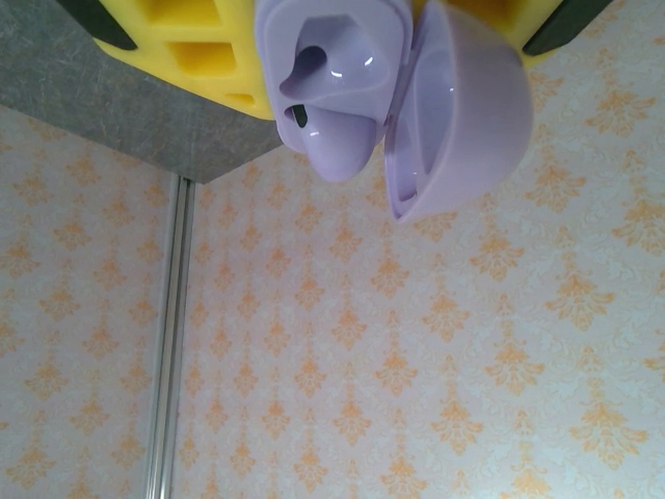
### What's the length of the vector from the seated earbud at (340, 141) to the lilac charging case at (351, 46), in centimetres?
The distance from the seated earbud at (340, 141) to the lilac charging case at (351, 46) is 1.5 centimeters.

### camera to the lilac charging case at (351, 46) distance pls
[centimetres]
Along the camera's viewing axis, the lilac charging case at (351, 46) is 6.2 centimeters out.

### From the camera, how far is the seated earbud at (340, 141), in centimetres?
The seated earbud at (340, 141) has a depth from the camera of 7.0 centimeters.

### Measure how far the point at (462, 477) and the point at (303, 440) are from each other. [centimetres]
In the real scene, the point at (462, 477) and the point at (303, 440) are separated by 23.0 centimeters, point to point.

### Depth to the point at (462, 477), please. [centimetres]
From where the picture was taken, the point at (462, 477) is about 43.5 centimeters away.

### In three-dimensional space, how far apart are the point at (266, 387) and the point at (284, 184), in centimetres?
A string stretched from the point at (266, 387) to the point at (284, 184) would measure 34.2 centimeters.

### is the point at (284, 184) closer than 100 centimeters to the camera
yes

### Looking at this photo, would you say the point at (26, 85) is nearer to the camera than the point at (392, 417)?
no

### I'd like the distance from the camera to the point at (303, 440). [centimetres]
Relative to the camera, the point at (303, 440) sits at a depth of 57.4 centimeters.

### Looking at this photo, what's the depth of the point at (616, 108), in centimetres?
In this image, the depth of the point at (616, 108) is roughly 42.1 centimeters.

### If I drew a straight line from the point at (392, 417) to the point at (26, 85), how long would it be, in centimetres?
The point at (26, 85) lies at a distance from the point at (392, 417) of about 67.9 centimeters.

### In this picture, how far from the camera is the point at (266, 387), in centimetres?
The distance between the lens and the point at (266, 387) is 64.2 centimeters.

